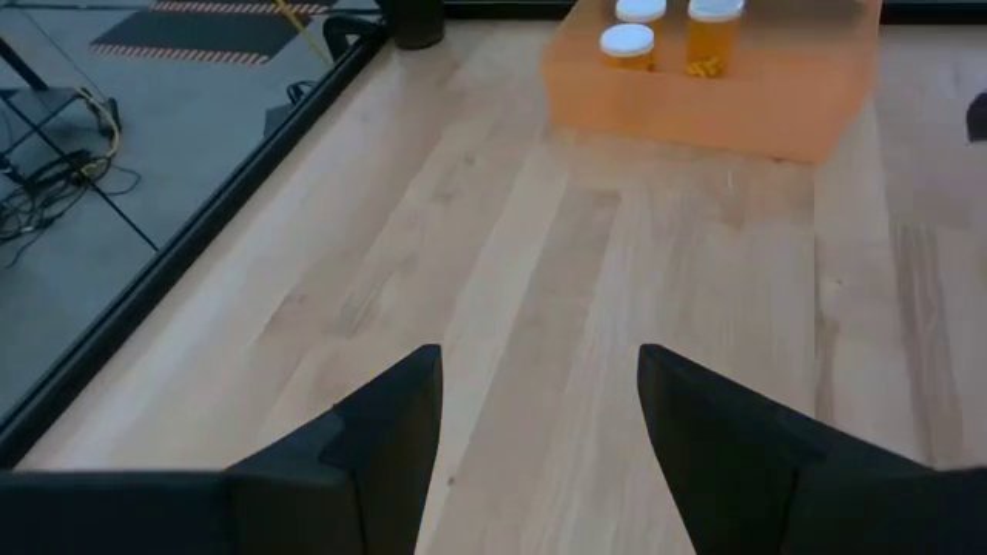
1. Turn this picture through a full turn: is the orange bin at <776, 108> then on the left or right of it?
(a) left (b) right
b
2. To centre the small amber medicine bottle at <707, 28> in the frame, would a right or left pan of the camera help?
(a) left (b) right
b
